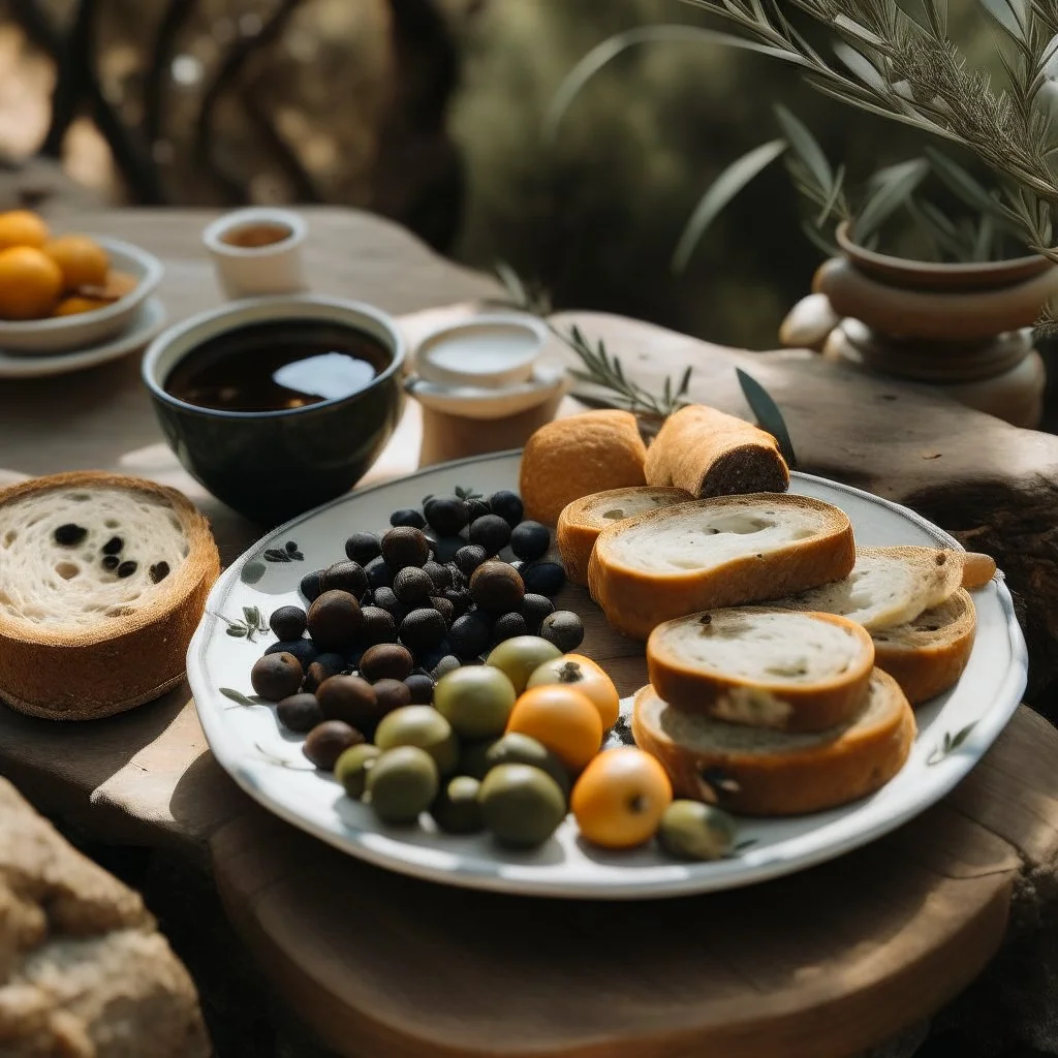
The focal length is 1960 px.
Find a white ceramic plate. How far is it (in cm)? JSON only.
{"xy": [562, 852], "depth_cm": 62.5}
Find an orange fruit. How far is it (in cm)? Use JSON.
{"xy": [621, 798], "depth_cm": 62.1}
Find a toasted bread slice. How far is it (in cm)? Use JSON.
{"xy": [778, 755], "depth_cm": 62.7}
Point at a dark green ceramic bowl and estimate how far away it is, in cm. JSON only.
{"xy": [282, 438], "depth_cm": 81.1}
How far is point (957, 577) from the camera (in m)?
0.70
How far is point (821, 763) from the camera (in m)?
0.62
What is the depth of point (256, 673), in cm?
69.9
